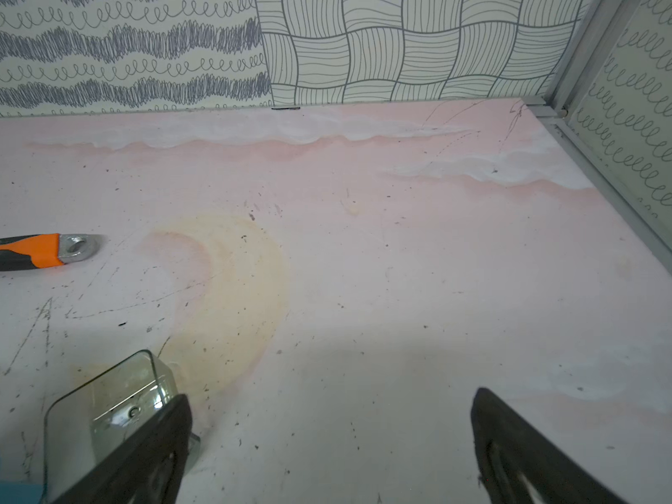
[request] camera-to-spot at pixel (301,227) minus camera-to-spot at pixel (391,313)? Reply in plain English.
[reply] My estimate is 47mm.
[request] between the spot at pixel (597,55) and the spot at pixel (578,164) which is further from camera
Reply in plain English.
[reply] It's the spot at pixel (597,55).
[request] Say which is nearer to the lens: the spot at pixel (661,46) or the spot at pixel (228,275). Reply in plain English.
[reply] The spot at pixel (228,275) is nearer the lens.
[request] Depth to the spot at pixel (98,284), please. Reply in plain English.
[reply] It's roughly 207mm from the lens.
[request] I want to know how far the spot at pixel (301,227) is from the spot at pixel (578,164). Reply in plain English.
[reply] Looks like 277mm.
